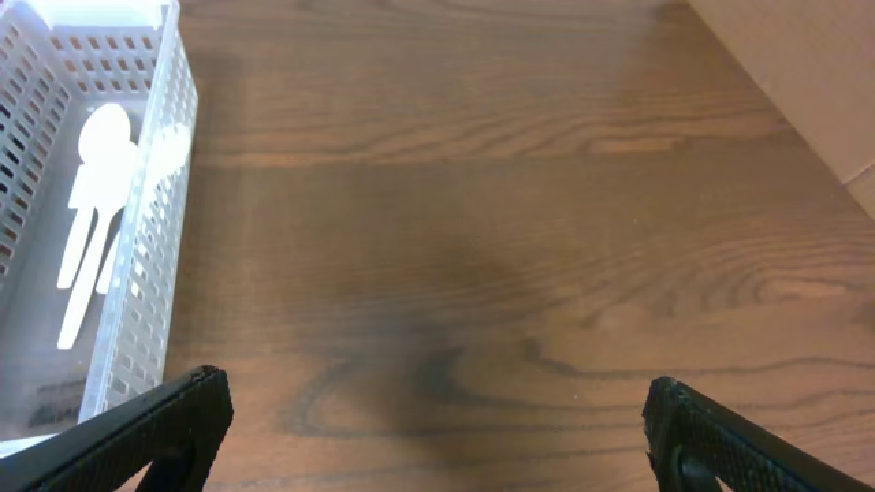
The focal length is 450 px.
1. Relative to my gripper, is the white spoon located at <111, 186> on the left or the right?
Left
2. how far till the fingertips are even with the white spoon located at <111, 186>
26.5 cm
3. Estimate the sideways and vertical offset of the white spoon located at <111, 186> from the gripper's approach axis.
Left 25.9 cm; down 3.3 cm
